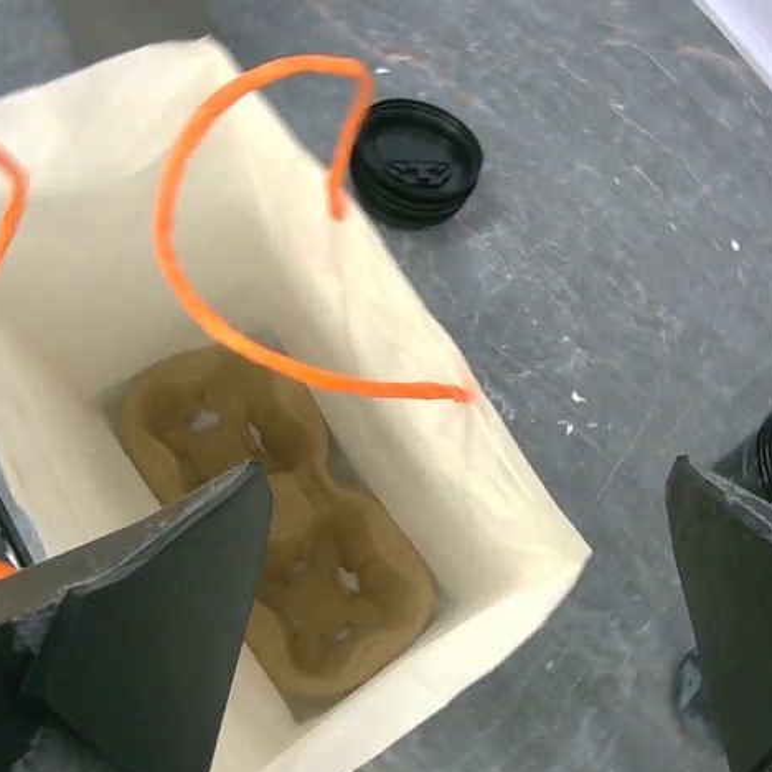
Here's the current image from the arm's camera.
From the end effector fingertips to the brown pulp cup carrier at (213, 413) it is 13.5 in.
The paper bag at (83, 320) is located 10.0 in from the end effector's fingertips.
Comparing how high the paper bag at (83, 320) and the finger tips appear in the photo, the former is higher.
